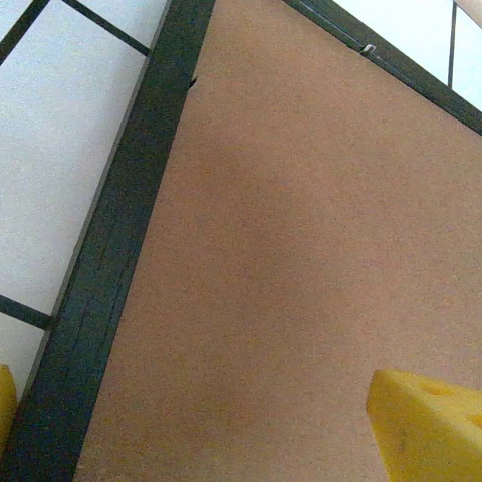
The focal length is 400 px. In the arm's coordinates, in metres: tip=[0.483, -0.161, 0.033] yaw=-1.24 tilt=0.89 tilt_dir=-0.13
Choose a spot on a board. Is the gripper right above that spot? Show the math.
Board: at (299, 251)
Spot straight below the gripper: (148, 384)
Gap right in the image ≈ 0.060 m
Gap up in the image ≈ 0.047 m
Image right, in the arm's axes = (cos(yaw), sin(yaw)) = (cos(-1.24), sin(-1.24)) = (0.325, -0.946)
Image up, in the arm's axes = (-sin(yaw), cos(yaw)) = (0.946, 0.325)
Move = gap right × image right + gap up × image up = 0.060 × (0.325, -0.946) + 0.047 × (0.946, 0.325) = (0.064, -0.041) m
New position = tip + move = (0.483, -0.161) + (0.064, -0.041) = (0.547, -0.202) m
Length of the move = √(0.064² + (-0.041)²) = 0.076 m
Lined up (within 0.02 m)? 0.076 ≥ 0.02, so no
